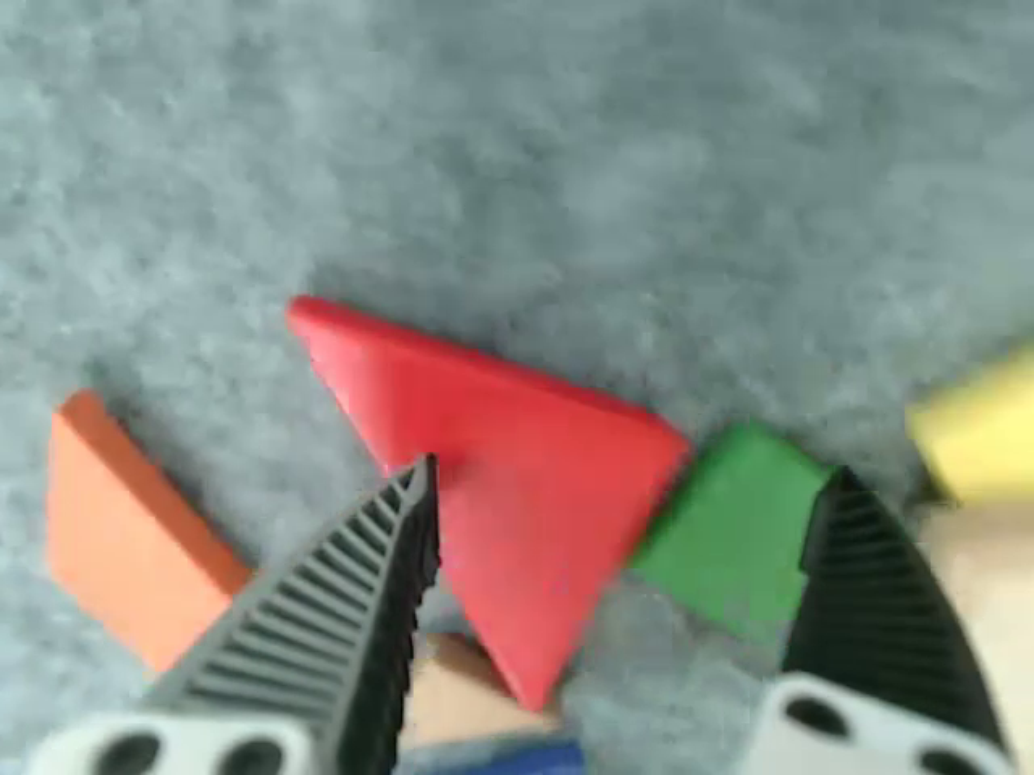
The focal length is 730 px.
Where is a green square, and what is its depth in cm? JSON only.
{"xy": [737, 525], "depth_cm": 13.0}
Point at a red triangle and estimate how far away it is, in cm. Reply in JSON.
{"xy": [501, 485], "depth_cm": 12.3}
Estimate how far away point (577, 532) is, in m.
0.128
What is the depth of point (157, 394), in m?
0.123
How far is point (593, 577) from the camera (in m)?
0.133
